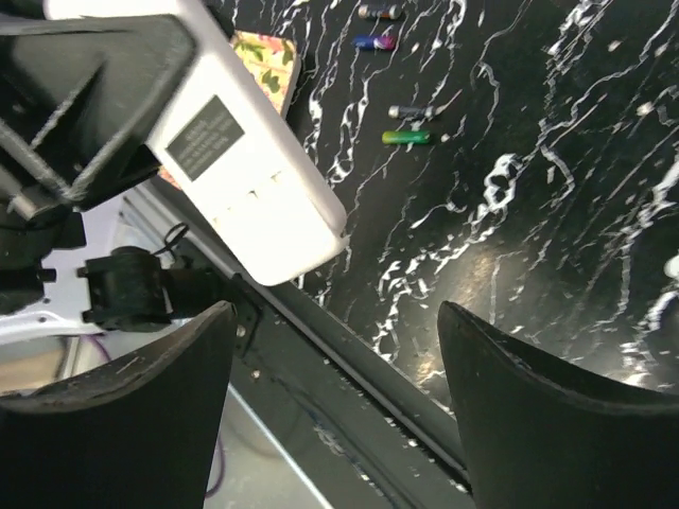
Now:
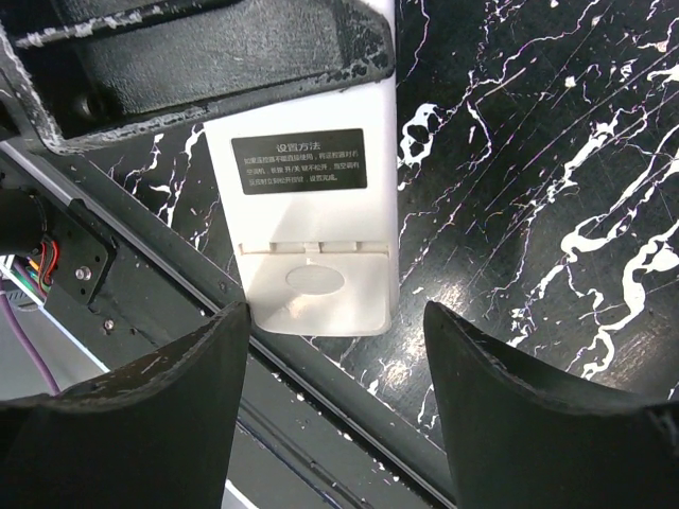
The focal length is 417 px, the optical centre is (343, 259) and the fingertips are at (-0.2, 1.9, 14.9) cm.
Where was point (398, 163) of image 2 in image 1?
[483, 211]
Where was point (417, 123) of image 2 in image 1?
[497, 173]
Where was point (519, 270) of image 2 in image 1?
[621, 301]
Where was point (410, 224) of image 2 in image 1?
[502, 265]
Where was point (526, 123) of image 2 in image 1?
[605, 155]
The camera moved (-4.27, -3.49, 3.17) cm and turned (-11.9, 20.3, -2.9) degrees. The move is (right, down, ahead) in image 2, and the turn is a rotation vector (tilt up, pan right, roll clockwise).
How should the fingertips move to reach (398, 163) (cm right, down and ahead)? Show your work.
In image 1: (483, 211)
Lens distortion: small
Corrected for the turn = (483, 211) rotated by (11.9, -20.3, 2.9) degrees = (337, 128)
Parallax in x = 337 - 398 = -61 px
Pixels from centre = 337 - 343 = -6 px
Depth = (focal length * move right - pixels from centre * move ahead) / parallax = (417 * (-4.27) - (-6) * 3.17) / (-61) = (-1780.59 - (-19.02)) / (-61) = -1761.57 / (-61) = 28.9 cm
Right of the camera = (x - centre x) * depth / focal length = (398 - 343) * 28.9 / 417 = 3.8 cm
Down from the camera = (y - centre y) * depth / focal length = (163 - 259) * 28.9 / 417 = -6.7 cm
Offset = (right, down, depth) - fingertips = (3.8, -6.7, 28.9) - (-0.2, 1.9, 14.9) = (4.0, -8.6, 14.0) cm
Between the fingers? no
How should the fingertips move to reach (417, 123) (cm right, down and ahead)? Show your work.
In image 1: (497, 173)
Lens distortion: small
Corrected for the turn = (497, 173) rotated by (11.9, -20.3, 2.9) degrees = (353, 90)
Parallax in x = 353 - 417 = -64 px
Pixels from centre = 353 - 343 = 10 px
Depth = (focal length * move right - pixels from centre * move ahead) / parallax = (417 * (-4.27) - 10 * 3.17) / (-64) = (-1780.59 - 31.7) / (-64) = -1812.29 / (-64) = 28.3 cm
Right of the camera = (x - centre x) * depth / focal length = (417 - 343) * 28.3 / 417 = 5.0 cm
Down from the camera = (y - centre y) * depth / focal length = (123 - 259) * 28.3 / 417 = -9.2 cm
Offset = (right, down, depth) - fingertips = (5.0, -9.2, 28.3) - (-0.2, 1.9, 14.9) = (5.2, -11.1, 13.4) cm
Between the fingers? no
